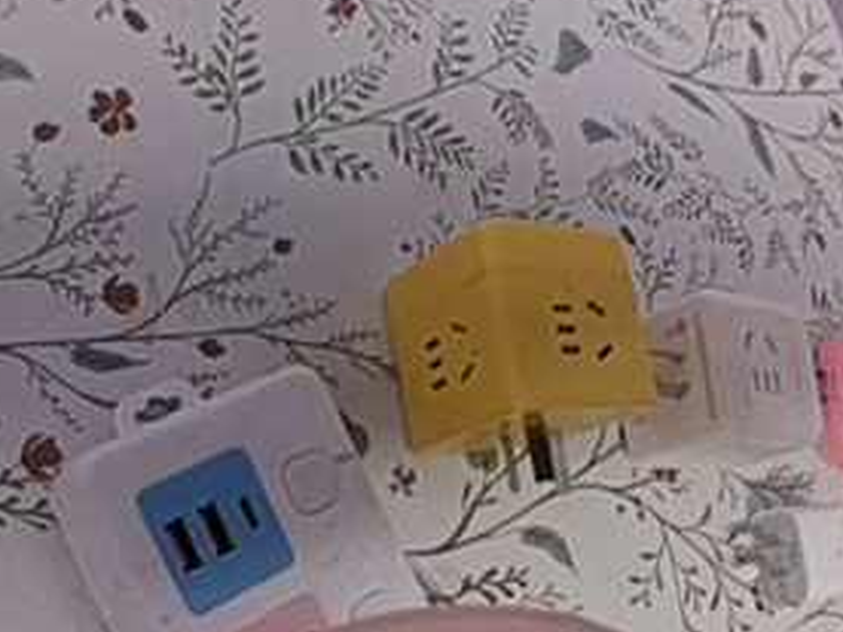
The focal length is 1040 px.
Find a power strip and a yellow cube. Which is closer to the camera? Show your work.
Power strip: pixel (224, 523), depth ≈ 25.6 cm
Yellow cube: pixel (517, 325), depth ≈ 29.4 cm
Compare the depths: 25.6 < 29.4
Closer: power strip
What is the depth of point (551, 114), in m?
0.416
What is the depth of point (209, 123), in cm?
31.5
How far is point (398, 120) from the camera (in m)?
0.364
